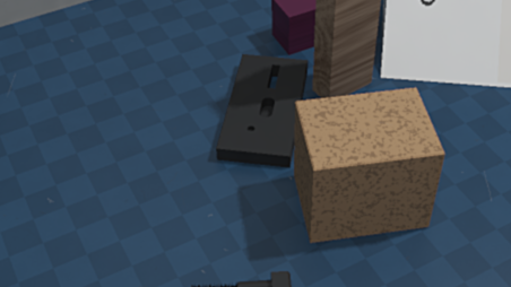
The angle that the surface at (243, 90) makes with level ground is 0°.
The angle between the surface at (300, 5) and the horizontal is 0°.
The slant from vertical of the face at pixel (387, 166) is 1°.
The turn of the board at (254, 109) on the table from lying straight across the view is 80°.
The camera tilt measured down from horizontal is 47°.
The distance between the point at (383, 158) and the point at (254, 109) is 12 centimetres.
